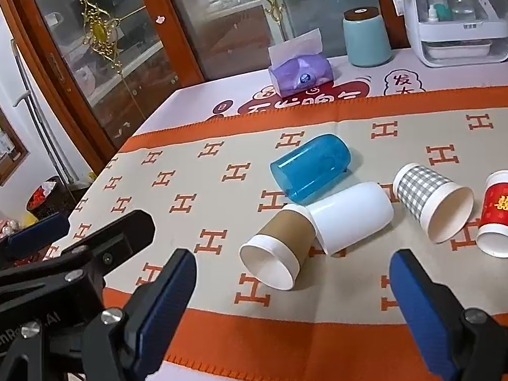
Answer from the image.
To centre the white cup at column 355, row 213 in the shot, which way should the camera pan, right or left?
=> right
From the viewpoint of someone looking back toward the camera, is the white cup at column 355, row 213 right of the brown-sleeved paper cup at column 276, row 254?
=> no
